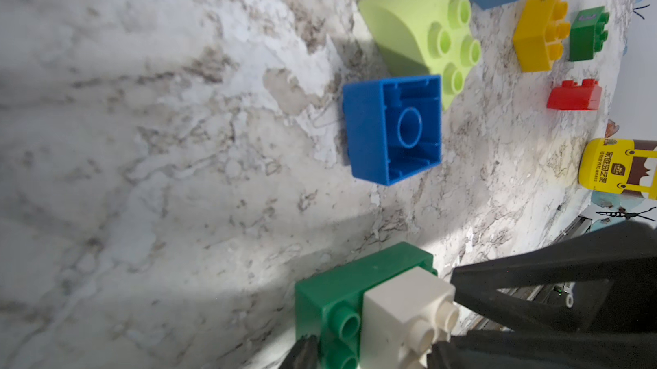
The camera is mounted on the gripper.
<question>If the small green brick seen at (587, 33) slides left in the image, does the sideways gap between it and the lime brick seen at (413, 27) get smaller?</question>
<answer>yes</answer>
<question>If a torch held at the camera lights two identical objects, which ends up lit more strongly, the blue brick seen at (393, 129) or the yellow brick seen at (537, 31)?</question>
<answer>the blue brick</answer>
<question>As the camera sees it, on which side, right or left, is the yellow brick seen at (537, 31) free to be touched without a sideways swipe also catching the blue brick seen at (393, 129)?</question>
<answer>right</answer>
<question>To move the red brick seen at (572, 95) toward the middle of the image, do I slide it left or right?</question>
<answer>left</answer>
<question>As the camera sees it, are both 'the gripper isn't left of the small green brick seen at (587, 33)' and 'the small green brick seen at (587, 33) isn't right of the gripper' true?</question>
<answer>no</answer>
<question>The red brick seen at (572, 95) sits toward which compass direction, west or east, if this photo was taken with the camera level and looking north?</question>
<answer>east</answer>
